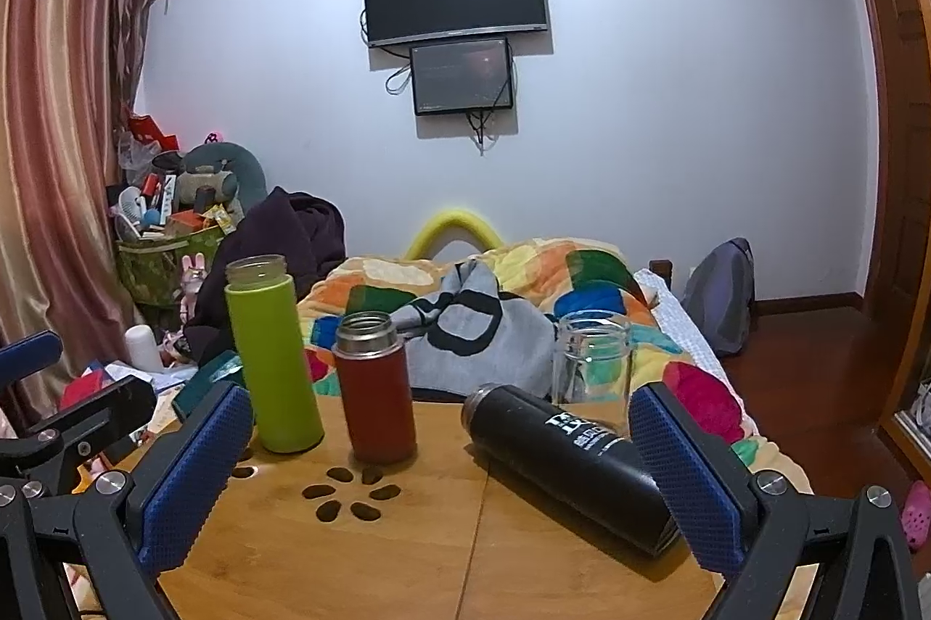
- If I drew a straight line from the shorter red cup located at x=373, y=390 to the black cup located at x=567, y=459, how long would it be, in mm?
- The distance is about 160 millimeters.
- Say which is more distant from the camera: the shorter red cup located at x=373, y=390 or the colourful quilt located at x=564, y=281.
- The colourful quilt is the more distant one.
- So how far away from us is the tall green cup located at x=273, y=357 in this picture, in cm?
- Approximately 36.4 centimeters.
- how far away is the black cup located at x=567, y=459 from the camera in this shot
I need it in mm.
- Approximately 276 millimeters.
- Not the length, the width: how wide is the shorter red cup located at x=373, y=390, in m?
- It's about 0.058 meters across.
